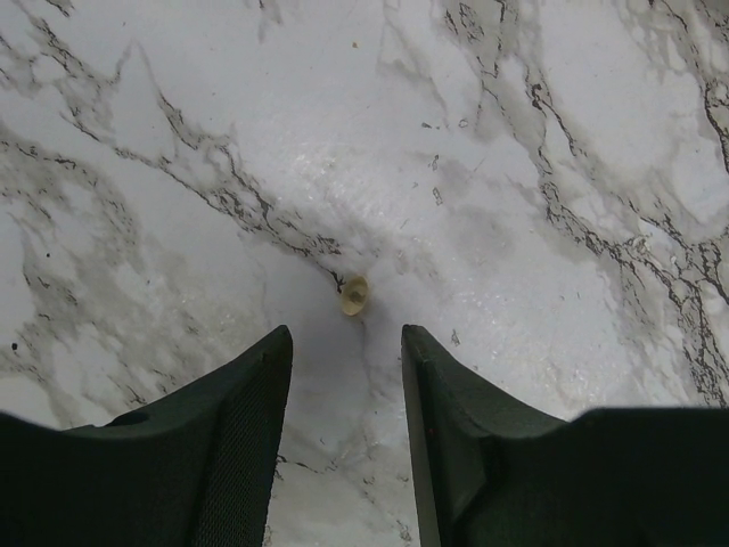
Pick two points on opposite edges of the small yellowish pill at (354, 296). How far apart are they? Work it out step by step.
True span: about 1.4 cm
Edges: (354, 277), (354, 315)
Span in the image = 315 - 277 = 38 px
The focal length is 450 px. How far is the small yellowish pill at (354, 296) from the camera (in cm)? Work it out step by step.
Distance from the camera = focal length * true span / span in the image = 450 * 1.4 / 38 = 16.6 cm
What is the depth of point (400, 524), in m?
0.174
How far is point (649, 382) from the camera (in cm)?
17.8
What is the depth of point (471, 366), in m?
0.171
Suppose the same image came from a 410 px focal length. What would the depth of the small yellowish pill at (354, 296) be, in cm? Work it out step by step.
Distance from the camera = focal length * true span / span in the image = 410 * 1.4 / 38 = 15.1 cm
